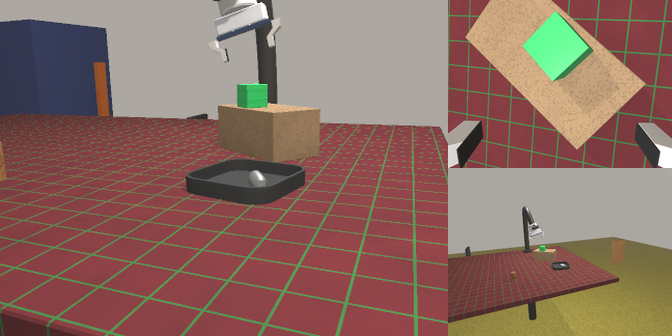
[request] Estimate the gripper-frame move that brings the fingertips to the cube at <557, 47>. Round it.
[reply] left 0 cm; up 4 cm; forward 7 cm
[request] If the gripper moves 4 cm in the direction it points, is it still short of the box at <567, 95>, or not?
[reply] yes
